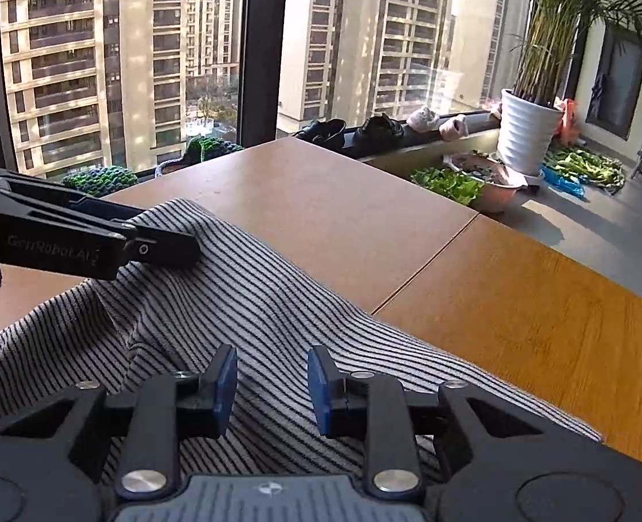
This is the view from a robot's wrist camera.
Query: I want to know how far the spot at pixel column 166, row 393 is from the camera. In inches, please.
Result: 3.3
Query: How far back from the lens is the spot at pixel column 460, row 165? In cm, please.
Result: 162.8
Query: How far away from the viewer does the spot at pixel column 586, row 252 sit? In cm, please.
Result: 148.1
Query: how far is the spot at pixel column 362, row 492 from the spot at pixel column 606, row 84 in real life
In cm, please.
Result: 379.8
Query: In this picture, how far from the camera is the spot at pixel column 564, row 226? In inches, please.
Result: 65.0
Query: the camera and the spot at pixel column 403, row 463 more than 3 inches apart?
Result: No.
